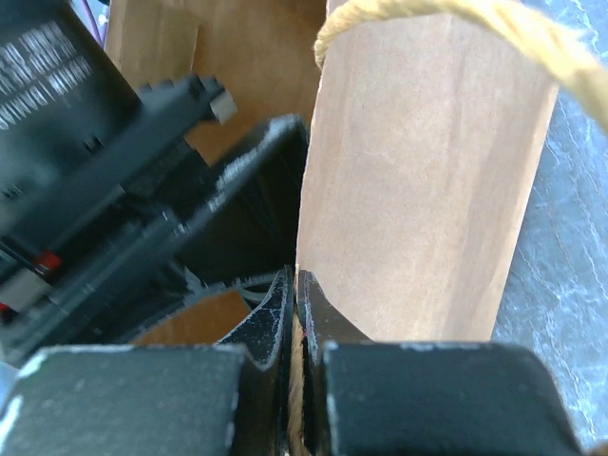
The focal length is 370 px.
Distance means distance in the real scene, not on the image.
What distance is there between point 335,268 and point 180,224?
0.289 feet

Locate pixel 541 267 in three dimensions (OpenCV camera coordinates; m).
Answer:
(0.245, 0.039, 0.376)

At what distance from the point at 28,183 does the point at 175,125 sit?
43 millimetres

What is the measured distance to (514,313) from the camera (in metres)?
0.385

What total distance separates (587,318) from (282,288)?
0.388 meters

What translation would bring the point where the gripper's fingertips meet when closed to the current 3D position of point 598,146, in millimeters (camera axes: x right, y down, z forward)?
(290, -101, 209)

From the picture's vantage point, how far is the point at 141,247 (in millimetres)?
93

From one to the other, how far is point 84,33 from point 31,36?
0.015m

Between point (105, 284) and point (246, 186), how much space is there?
0.180ft

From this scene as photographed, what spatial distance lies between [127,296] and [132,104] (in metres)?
0.063

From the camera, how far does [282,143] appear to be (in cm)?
12.7

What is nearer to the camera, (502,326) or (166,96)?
(166,96)

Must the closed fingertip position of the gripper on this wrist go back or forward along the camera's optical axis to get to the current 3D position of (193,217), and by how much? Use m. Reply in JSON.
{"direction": "back", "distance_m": 0.048}

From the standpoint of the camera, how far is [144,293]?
0.101m

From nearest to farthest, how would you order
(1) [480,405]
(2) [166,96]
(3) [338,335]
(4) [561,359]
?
(1) [480,405] → (3) [338,335] → (2) [166,96] → (4) [561,359]

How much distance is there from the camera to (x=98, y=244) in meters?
0.100

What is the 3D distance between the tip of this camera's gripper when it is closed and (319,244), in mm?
21

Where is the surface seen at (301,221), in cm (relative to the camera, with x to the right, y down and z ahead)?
(0.0, -0.3, 15.2)

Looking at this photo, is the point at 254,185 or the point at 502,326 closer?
the point at 254,185

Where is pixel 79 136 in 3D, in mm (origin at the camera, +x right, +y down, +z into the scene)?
(-62, -26, 102)

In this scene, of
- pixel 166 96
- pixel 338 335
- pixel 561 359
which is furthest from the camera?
pixel 561 359

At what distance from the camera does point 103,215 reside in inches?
4.07

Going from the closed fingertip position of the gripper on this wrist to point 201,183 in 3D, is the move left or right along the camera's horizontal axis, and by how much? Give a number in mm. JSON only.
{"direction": "left", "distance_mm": 29}

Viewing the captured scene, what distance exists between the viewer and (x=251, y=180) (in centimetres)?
12.6

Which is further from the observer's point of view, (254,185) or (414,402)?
(254,185)

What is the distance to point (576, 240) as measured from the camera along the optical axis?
0.366 meters

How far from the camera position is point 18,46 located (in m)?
0.092
